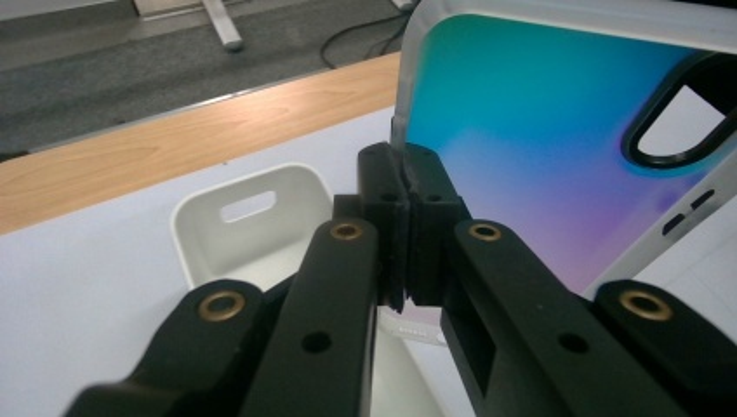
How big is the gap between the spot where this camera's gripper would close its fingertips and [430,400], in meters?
0.225

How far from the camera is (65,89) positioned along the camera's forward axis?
118.0 cm

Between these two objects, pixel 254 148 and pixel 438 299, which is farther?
pixel 254 148

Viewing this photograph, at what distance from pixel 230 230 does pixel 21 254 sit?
171 millimetres

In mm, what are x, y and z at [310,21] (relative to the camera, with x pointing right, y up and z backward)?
(-237, 760, -1525)

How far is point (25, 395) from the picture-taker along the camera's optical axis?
0.245 metres

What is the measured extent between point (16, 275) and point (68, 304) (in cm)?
4.9

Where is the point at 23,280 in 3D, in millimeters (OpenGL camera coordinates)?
(-259, -54, -281)

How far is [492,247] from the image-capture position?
0.241 ft

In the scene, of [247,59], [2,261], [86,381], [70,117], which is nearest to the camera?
[86,381]

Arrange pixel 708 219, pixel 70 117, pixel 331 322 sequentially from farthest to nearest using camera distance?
pixel 70 117
pixel 708 219
pixel 331 322

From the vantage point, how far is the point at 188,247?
238mm

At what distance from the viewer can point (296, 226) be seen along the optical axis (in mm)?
307

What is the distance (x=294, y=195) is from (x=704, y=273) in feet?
1.308

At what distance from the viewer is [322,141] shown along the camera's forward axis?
0.386m

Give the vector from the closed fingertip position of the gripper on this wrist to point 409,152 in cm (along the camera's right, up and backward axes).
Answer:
(0.7, 1.2, -0.6)

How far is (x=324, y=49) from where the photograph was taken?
1.444m

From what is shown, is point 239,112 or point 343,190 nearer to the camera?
point 343,190

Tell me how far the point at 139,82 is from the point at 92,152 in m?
1.056

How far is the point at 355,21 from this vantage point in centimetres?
156.7

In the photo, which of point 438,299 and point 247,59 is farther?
point 247,59

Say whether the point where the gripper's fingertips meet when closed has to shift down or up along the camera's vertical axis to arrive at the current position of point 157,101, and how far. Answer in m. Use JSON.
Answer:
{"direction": "up", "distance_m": 0.340}

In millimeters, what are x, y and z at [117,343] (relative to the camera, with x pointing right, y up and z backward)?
(-179, -96, -267)

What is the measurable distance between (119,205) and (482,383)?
1.140 feet

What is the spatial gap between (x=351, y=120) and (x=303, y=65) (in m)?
1.095

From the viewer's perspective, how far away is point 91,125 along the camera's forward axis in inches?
44.25

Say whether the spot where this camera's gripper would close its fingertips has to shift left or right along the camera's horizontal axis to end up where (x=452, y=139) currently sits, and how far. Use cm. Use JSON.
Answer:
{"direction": "right", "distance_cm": 2.2}
